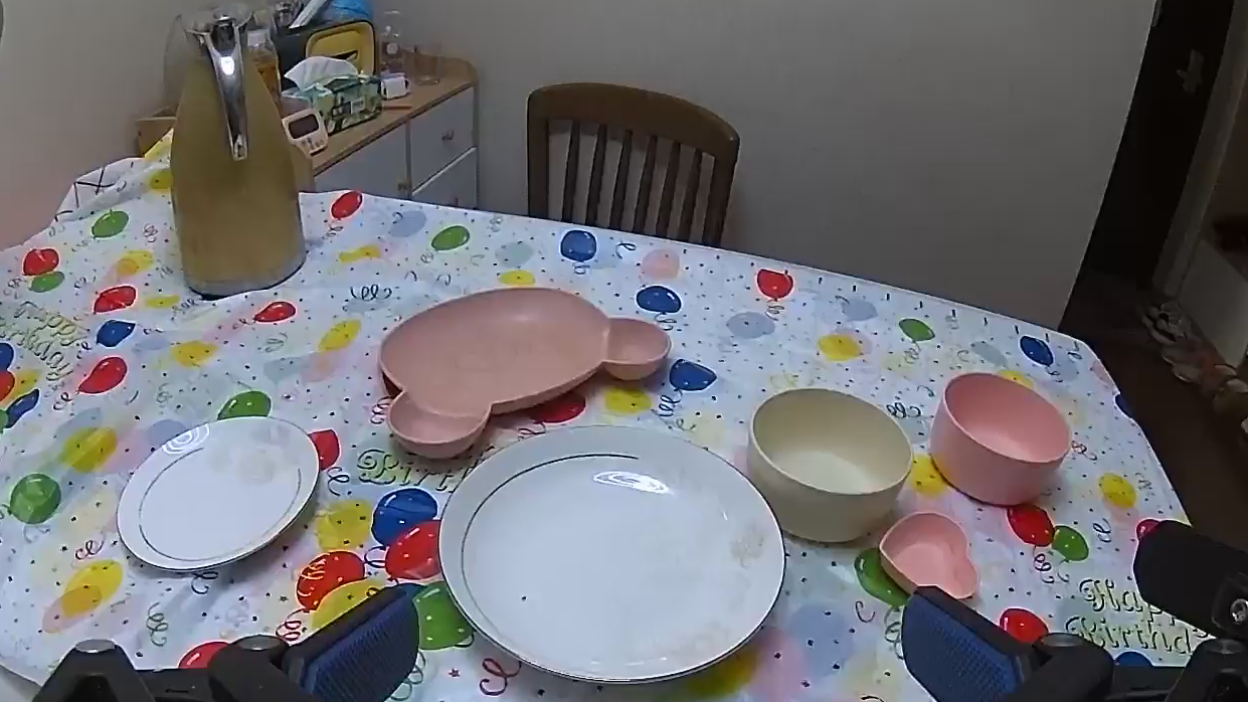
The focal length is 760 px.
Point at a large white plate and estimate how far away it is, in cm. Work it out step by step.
Pixel: (605, 553)
Endpoints: (440, 554), (783, 554)
Apparent size = 783 - 440 = 343 px
Actual size ~ 19.7 cm
Distance from the camera = focal length * actual size / apparent size = 760 * 19.7 / 343 = 43.7 cm
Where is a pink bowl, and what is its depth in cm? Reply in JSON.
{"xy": [985, 408], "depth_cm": 57.3}
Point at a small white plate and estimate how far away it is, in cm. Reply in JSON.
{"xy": [219, 490], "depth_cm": 45.1}
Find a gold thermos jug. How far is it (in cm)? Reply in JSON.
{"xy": [236, 208], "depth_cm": 62.3}
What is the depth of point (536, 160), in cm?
142.9
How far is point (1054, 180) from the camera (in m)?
1.28
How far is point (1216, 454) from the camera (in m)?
1.93
